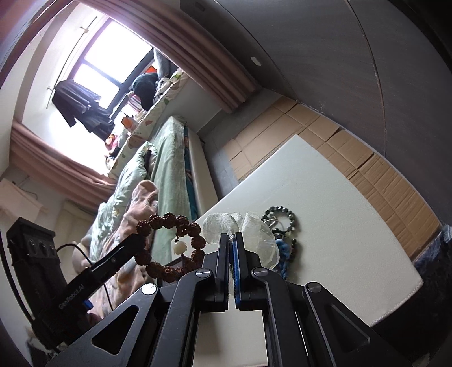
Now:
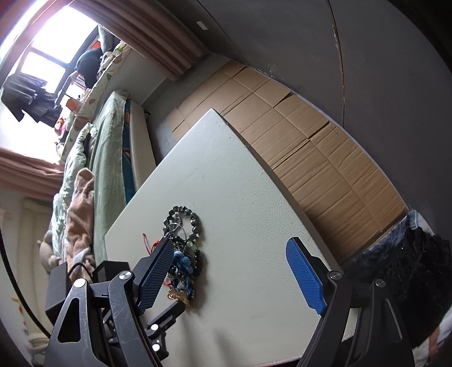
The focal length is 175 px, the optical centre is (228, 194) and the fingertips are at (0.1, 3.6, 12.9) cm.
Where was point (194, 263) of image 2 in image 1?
[290, 250]
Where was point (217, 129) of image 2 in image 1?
[304, 150]
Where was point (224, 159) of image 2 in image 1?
[313, 173]
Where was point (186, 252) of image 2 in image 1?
[283, 242]
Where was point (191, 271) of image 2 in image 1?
[288, 256]
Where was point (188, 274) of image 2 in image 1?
[285, 259]
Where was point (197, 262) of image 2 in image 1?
[293, 249]
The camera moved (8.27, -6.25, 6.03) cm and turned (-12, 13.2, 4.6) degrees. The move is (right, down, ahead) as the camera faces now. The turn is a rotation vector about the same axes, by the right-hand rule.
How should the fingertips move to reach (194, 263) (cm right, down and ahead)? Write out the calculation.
Match in image 1: (290, 250)
Lens distortion: small
Without the rotation = (290, 250) rotated by (12, -13.2, -4.6) degrees = (248, 207)
Shift in y = 207 - 263 = -56 px
Pixels from centre = 207 - 194 = 13 px
Depth = (focal length × move down - pixels from centre × move ahead) / shift = (175 × (-6.25) - 13 × 6.03) / (-56) = (-1093.75 - 78.39) / (-56) = -1172.14 / (-56) = 20.9 cm
Right of the camera ≈ -4.4 cm
Down from the camera ≈ 8.9 cm
Offset = (right, down, depth) - fingertips = (-4.4, 8.9, 20.9) - (0.1, 3.6, 12.9) = (-4.5, 5.3, 8.0) cm
Would the fingertips close on that exact spot? no
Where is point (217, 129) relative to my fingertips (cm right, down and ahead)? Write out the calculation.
Match in image 1: (304, 150)
Lens distortion: too large to triangulate
Estimated depth ≈ 24.4 cm
Right of the camera ≈ -1.5 cm
Down from the camera ≈ -9.6 cm
Offset = (right, down, depth) - fingertips = (-1.5, -9.6, 24.4) - (0.1, 3.6, 12.9) = (-1.6, -13.2, 11.5) cm
Would the fingertips close on that exact spot? no
